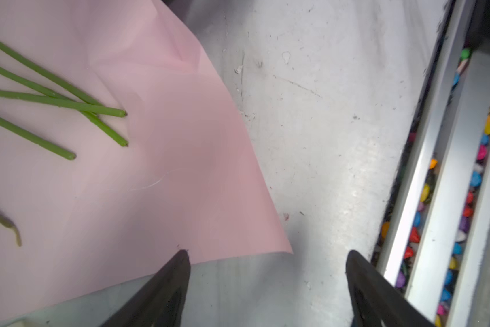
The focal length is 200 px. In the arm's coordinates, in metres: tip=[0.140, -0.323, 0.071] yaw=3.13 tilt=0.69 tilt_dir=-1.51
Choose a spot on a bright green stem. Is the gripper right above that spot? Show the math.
Bright green stem: pixel (68, 157)
Where the gripper would land: (272, 242)
Offset right in the picture ≈ -0.167 m
Offset up in the picture ≈ 0.060 m
Picture right, in the arm's axes = (cos(yaw), sin(yaw)) = (cos(3.13), sin(3.13)) = (-1.000, 0.012)
Picture up, in the arm's axes = (-sin(yaw), cos(yaw)) = (-0.012, -1.000)
Move = offset right * picture right + offset up * picture up = -0.167 * (-1.000, 0.012) + 0.060 * (-0.012, -1.000) = (0.166, -0.062) m
New position = tip + move = (0.140, -0.323) + (0.166, -0.062) = (0.306, -0.385) m
Distance to move = sqrt(0.166^2 + (-0.062)^2) = 0.177 m
Lined up (within 0.02 m)? 0.177 >= 0.02, so no
